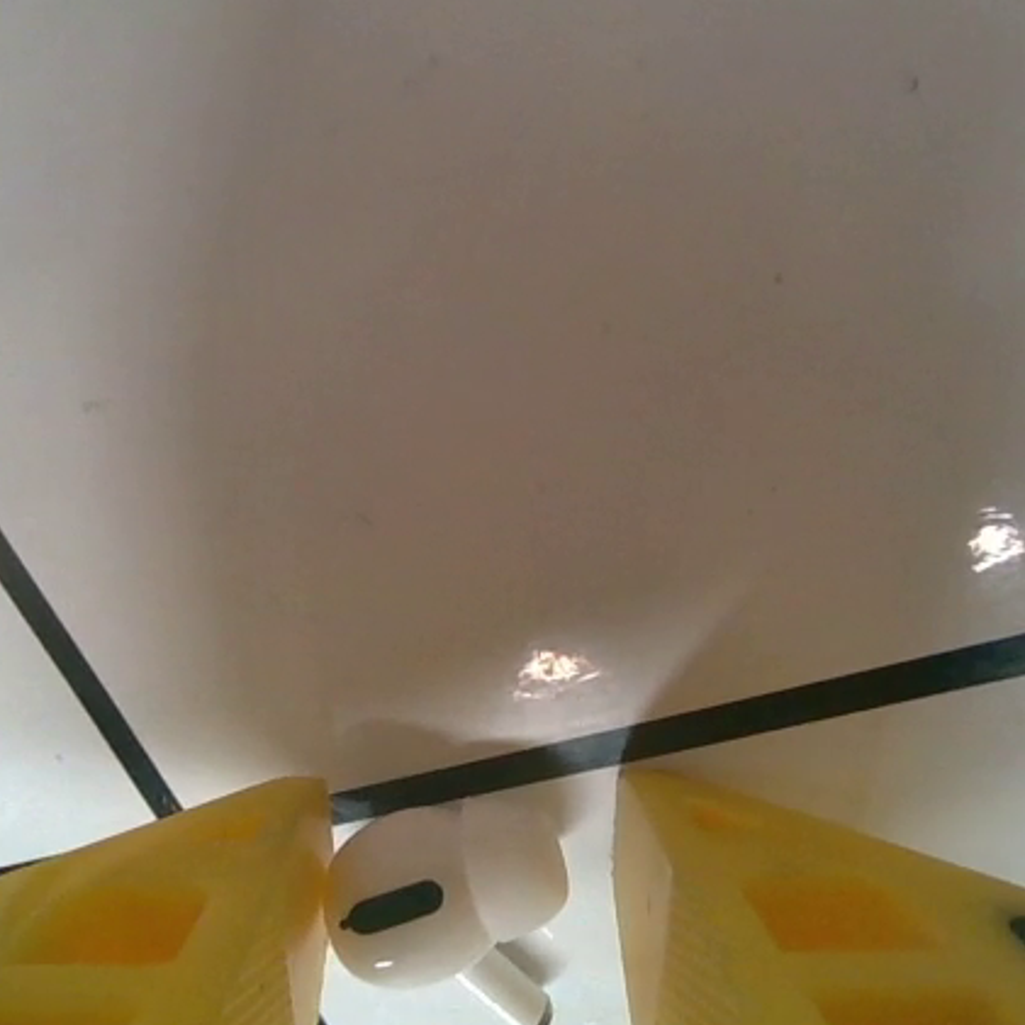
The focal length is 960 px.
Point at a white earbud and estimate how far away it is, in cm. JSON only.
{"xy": [432, 885], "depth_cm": 8.7}
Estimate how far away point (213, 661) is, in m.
0.10
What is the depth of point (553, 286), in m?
0.07
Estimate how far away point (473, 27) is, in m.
0.07
